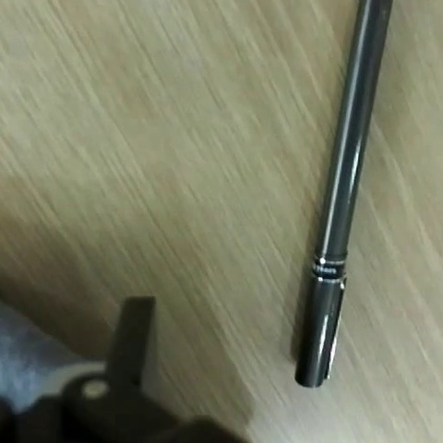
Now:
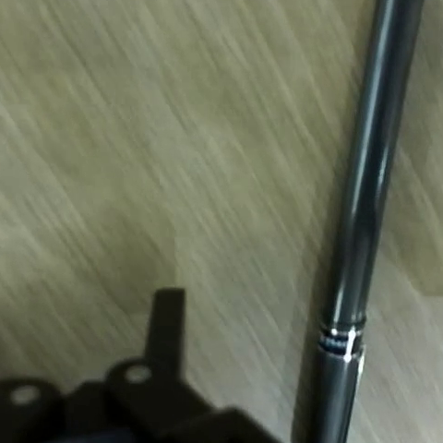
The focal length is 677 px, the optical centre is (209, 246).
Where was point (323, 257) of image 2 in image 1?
[317, 205]
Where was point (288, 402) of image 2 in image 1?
[288, 319]
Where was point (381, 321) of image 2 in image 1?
[360, 257]
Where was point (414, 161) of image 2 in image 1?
[386, 135]
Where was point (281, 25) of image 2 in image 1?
[289, 32]
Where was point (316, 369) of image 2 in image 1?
[309, 292]
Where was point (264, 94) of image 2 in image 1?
[275, 82]
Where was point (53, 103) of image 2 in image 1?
[125, 84]
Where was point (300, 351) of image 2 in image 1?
[298, 278]
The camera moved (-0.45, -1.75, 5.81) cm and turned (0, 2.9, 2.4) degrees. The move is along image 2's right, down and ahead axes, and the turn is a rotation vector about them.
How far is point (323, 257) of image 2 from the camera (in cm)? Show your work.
In image 1: (317, 205)
Lens distortion: small
With the camera's turn undone = (317, 205) rotated by (0, -2.9, -2.4) degrees = (280, 202)
Parallax in y = 202 - 257 = -55 px
Pixels from centre = 202 - 246 = -44 px
Depth = (focal length * move down - pixels from centre * move ahead) / parallax = (677 * (-1.75) - (-44) * 5.81) / (-55) = (-1184.75 - (-255.64)) / (-55) = -929.11 / (-55) = 16.9 cm
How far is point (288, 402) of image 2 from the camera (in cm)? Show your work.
In image 1: (288, 319)
Lens distortion: small
With the camera's turn undone = (288, 319) rotated by (0, -2.9, -2.4) degrees = (256, 316)
Parallax in y = 316 - 402 = -86 px
Pixels from centre = 316 - 246 = 70 px
Depth = (focal length * move down - pixels from centre * move ahead) / parallax = (677 * (-1.75) - 70 * 5.81) / (-86) = (-1184.75 - 406.7) / (-86) = -1591.45 / (-86) = 18.5 cm
